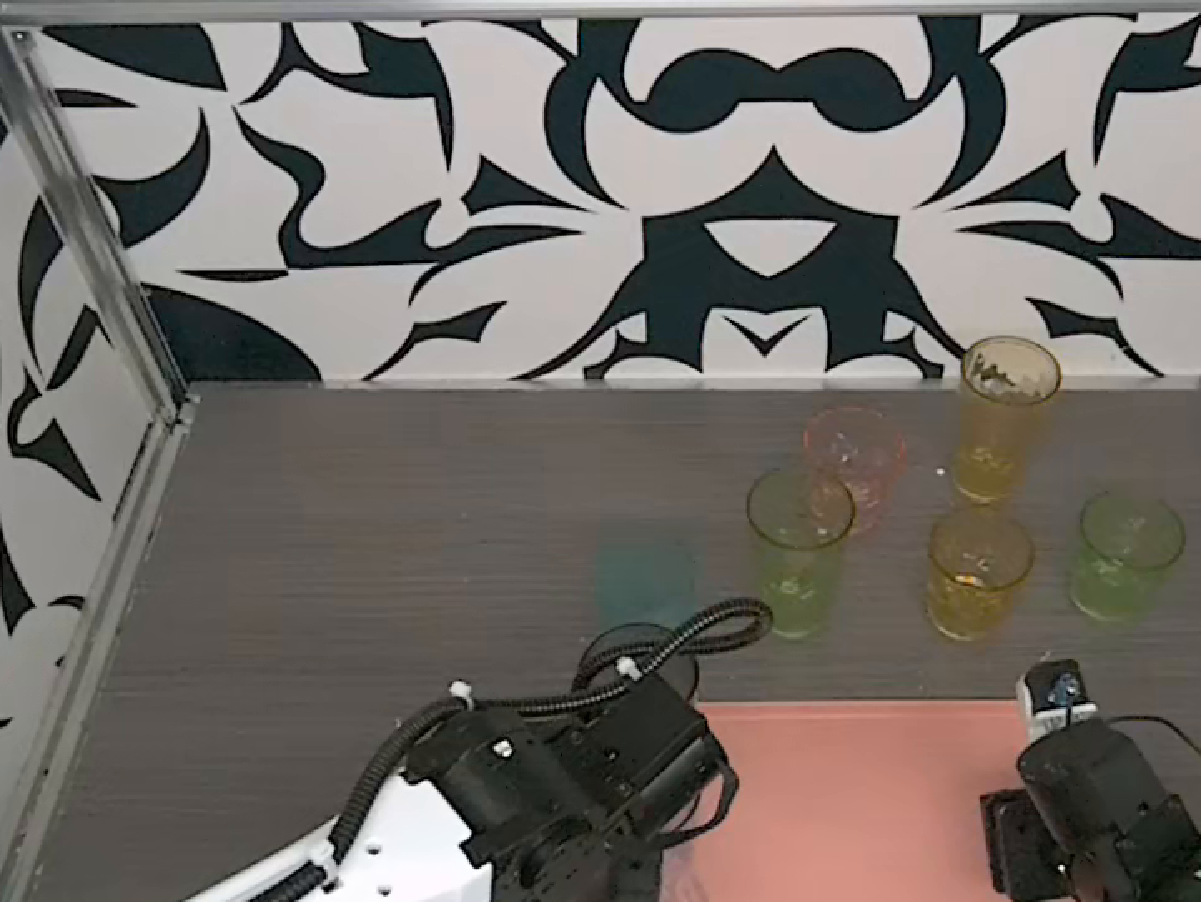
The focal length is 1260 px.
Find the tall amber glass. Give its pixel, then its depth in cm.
(1000, 440), 116.6 cm
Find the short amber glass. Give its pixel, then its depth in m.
(968, 594), 1.083 m
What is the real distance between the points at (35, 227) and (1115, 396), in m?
1.003
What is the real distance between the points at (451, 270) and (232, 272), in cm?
20.6
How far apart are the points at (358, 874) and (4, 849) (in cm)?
65.9
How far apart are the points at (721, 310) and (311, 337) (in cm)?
40.3
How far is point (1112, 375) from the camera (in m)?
1.283
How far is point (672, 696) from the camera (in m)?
0.624
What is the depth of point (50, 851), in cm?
96.1
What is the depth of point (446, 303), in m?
1.213
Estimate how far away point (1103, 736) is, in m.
0.684
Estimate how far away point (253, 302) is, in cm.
120.6
